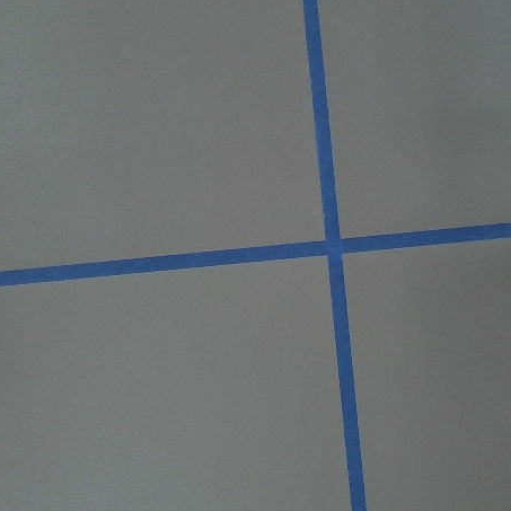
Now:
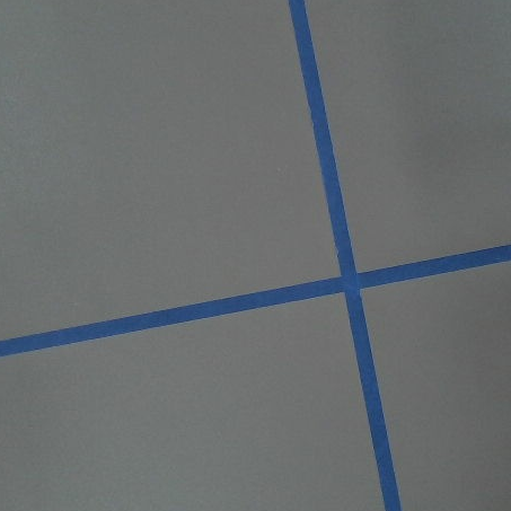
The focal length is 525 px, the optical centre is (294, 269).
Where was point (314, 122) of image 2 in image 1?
[313, 92]
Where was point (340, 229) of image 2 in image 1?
[328, 196]
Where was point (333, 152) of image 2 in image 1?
[329, 123]
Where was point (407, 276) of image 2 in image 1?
[387, 246]
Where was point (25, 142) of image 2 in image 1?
[34, 84]
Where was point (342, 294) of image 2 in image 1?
[325, 257]
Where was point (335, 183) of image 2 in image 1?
[328, 152]
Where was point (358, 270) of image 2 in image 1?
[342, 235]
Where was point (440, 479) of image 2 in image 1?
[400, 438]
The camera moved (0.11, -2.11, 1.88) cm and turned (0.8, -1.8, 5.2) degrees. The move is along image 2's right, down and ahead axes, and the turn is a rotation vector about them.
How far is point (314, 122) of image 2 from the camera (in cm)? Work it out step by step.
Same point in image 1: (313, 92)
Lens distortion: small
With the camera's turn undone = (313, 92) rotated by (-0.8, 1.8, -5.2) degrees = (314, 98)
Shift in y = 98 − 122 = -24 px
Pixels from centre = 98 − 269 = -171 px
Depth = (focal length × move down − pixels from centre × move ahead) ÷ shift = (525 × (-2.11) − (-171) × 1.88) ÷ (-24) = (-1107.75 − (-321.48)) ÷ (-24) = -786.27 ÷ (-24) = 32.8 cm
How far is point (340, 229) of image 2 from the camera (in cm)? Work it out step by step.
Same point in image 1: (328, 196)
Lens distortion: small
With the camera's turn undone = (328, 196) rotated by (-0.8, 1.8, -5.2) degrees = (338, 200)
Shift in y = 200 − 229 = -29 px
Pixels from centre = 200 − 269 = -69 px
Depth = (focal length × move down − pixels from centre × move ahead) ÷ shift = (525 × (-2.11) − (-69) × 1.88) ÷ (-29) = (-1107.75 − (-129.72)) ÷ (-29) = -978.03 ÷ (-29) = 33.7 cm
